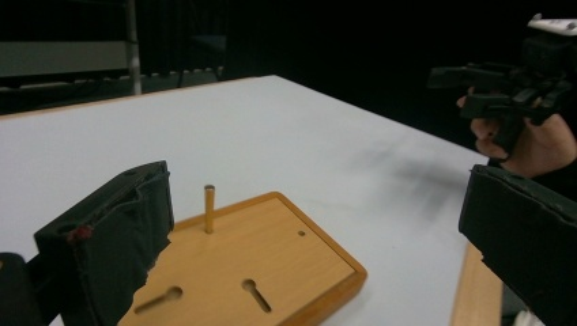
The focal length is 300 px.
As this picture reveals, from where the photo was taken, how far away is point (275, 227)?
252mm

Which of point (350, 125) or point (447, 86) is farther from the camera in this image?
point (350, 125)

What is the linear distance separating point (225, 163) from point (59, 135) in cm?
19.7

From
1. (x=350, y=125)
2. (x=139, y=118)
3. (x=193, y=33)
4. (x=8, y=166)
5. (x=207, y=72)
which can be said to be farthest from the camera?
(x=207, y=72)

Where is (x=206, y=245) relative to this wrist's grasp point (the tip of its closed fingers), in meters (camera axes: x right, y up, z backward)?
(-0.072, -0.054, -0.108)

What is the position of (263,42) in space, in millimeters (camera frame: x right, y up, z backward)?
(-82, 390, -952)

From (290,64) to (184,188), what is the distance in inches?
26.79

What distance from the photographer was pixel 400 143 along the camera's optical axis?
523 mm

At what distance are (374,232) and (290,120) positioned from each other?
27.3 cm

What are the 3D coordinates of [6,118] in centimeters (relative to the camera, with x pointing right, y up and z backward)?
(-34.1, 5.4, -35.4)

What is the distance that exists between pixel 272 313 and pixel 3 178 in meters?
0.278

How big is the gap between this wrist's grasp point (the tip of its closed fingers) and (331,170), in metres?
0.286

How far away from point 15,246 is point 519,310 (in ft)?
1.336

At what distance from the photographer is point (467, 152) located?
1.789 ft

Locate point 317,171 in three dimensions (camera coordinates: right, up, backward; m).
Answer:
(0.038, -0.011, -0.384)

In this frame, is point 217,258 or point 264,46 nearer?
point 217,258

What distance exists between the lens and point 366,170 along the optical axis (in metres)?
0.414

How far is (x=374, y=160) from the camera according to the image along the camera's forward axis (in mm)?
444

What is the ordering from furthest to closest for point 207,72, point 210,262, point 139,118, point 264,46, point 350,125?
point 207,72, point 264,46, point 350,125, point 139,118, point 210,262

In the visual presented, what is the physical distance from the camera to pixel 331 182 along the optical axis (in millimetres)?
369

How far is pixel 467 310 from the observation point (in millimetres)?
242

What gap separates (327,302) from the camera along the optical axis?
0.200 meters

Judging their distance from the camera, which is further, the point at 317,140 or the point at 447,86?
the point at 317,140

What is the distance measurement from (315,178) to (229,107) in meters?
0.228

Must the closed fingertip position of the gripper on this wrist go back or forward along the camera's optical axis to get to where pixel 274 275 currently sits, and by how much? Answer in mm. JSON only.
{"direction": "forward", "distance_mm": 96}

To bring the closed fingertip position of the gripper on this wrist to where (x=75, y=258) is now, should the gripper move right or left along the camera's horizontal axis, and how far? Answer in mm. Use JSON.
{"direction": "left", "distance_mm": 45}

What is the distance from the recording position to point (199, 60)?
271.3 cm
